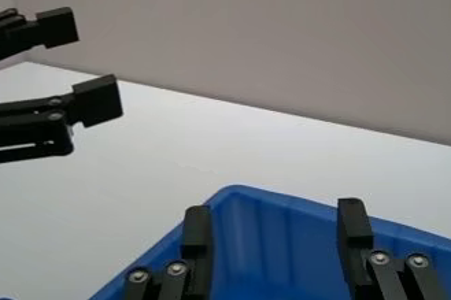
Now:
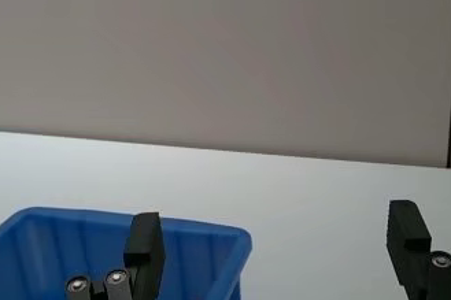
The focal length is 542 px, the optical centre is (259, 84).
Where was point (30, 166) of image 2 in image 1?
[225, 135]
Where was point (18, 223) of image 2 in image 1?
[224, 200]
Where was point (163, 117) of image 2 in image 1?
[362, 98]
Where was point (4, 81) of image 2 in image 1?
[205, 48]
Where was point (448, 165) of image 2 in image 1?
out of view
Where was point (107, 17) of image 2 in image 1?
out of view
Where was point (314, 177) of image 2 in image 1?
out of view
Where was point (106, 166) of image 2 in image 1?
[299, 144]
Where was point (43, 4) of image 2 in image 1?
out of view
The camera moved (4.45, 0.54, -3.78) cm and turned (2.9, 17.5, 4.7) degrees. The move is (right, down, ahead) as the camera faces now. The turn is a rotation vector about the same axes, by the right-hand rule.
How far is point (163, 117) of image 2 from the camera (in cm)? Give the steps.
Match in image 1: (362, 98)
Lens distortion: small
Corrected for the turn = (362, 98) rotated by (-2.9, -17.5, -4.7) degrees = (197, 124)
Shift in x = 197 - 163 = 34 px
Pixels from centre = 197 - 259 = -62 px
Depth = (focal length · move right - pixels from centre · move ahead) / shift = (542 · 4.45 - (-62) · (-3.78)) / 34 = (2411.9 - 234.36) / 34 = 2177.54 / 34 = 64.0 cm
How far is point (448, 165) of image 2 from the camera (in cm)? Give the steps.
Match in image 1: out of view, so can't triangulate
Depth ≈ 56.9 cm
